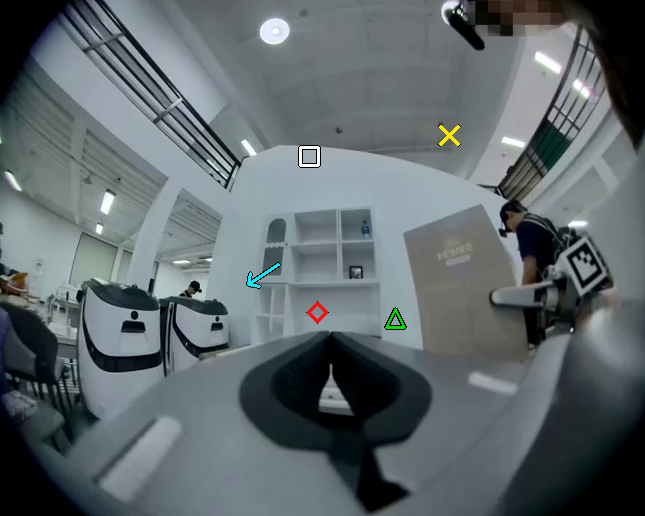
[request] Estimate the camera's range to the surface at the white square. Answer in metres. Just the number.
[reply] 2.18
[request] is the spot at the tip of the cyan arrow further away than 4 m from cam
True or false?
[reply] false
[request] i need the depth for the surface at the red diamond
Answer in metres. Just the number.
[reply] 1.37
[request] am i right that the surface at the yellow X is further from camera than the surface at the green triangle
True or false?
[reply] true
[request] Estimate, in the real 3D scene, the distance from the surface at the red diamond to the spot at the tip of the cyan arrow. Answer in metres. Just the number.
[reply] 0.91
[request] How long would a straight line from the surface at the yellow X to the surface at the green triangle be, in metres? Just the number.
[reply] 5.64
